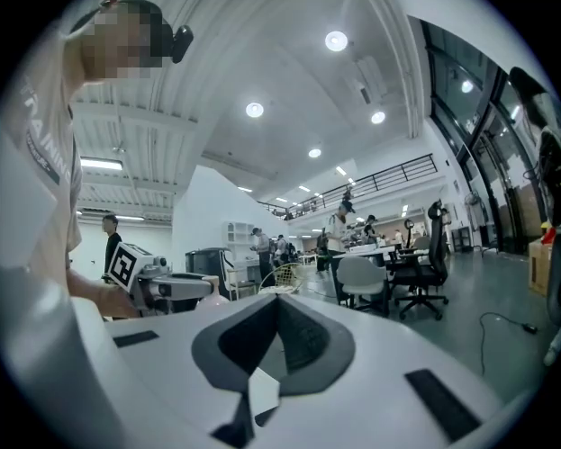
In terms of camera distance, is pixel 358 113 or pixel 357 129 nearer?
pixel 358 113

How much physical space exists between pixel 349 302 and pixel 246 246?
3.14 metres

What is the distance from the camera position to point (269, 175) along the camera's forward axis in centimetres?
756.4

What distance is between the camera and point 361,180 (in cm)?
521.1

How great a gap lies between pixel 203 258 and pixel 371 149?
7.21 meters

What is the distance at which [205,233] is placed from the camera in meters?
3.15

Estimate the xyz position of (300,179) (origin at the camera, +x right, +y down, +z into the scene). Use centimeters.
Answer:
(114.8, -261.3, 762.5)

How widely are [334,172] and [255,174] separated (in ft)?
14.07

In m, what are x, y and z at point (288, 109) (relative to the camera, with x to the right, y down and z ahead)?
(0.280, -3.952, 3.850)

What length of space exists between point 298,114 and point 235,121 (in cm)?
226.0

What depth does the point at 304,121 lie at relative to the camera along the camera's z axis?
14.255 ft

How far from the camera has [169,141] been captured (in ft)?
5.05

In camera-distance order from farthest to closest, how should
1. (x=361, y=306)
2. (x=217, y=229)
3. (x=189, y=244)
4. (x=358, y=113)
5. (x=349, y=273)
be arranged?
(x=358, y=113) > (x=217, y=229) > (x=189, y=244) > (x=361, y=306) > (x=349, y=273)

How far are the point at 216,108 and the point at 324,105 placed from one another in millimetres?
4494

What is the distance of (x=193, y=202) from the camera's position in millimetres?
3027

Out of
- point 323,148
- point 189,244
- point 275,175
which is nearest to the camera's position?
point 189,244

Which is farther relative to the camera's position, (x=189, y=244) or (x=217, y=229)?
(x=217, y=229)

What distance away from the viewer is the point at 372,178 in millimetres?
4896

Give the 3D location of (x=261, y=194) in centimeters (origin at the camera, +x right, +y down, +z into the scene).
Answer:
(-121.2, -191.2, 857.2)

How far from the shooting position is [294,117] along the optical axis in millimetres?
4174

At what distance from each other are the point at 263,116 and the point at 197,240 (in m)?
4.54

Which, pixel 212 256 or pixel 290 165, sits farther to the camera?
pixel 290 165

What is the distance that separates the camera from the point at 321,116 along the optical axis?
4149 millimetres
